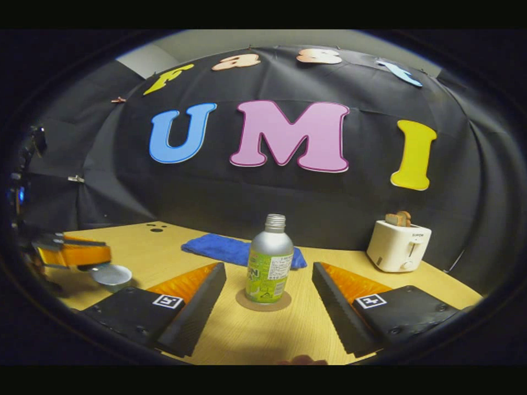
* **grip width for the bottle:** 6.3 centimetres.
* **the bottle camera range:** 23.5 centimetres.
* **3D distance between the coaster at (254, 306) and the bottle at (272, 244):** 13.4 centimetres.
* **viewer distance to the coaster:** 24.2 centimetres.
